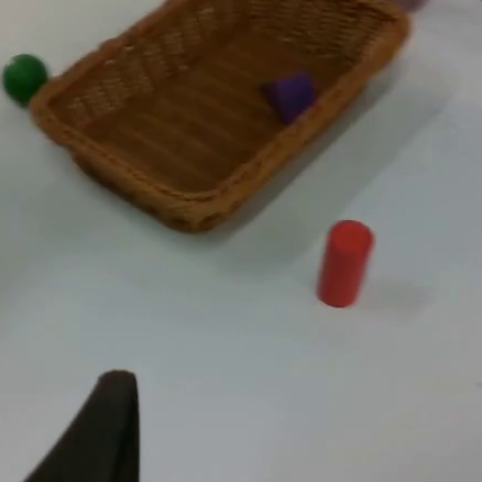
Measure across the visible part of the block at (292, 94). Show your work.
Actual size ≈ 3.7 cm
Endpoints: (273, 106), (312, 83)
Size in pixels = √((312 − 273)² + (106 − 83)²) = 45 px
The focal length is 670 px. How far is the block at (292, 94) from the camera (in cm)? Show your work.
Depth = focal length × actual size ÷ size in pixels = 670 × 3.7 ÷ 45 = 55.1 cm
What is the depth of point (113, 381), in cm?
11.1
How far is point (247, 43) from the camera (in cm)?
65.9
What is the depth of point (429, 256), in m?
0.49
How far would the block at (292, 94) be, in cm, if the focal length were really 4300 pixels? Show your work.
Depth = focal length × actual size ÷ size in pixels = 4300 × 3.7 ÷ 45 = 353.6 cm
